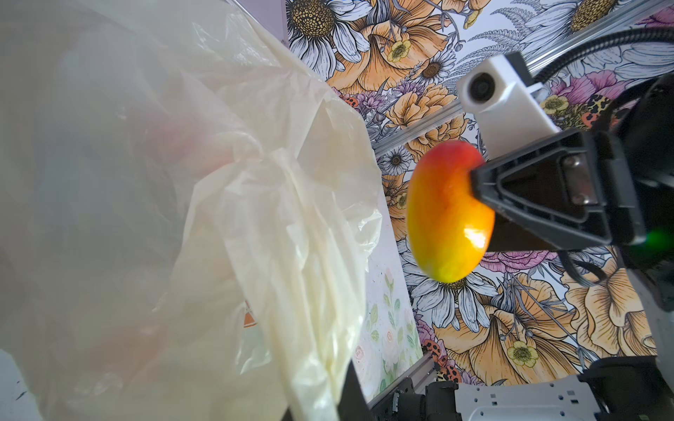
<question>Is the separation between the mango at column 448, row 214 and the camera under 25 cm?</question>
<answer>yes</answer>
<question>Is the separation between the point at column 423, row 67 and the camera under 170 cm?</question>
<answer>yes</answer>
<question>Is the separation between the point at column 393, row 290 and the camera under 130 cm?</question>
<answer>yes</answer>
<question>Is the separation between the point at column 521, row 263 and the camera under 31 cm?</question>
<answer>no</answer>
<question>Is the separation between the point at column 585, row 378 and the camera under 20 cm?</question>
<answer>no</answer>
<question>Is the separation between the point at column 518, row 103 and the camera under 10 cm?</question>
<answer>no</answer>
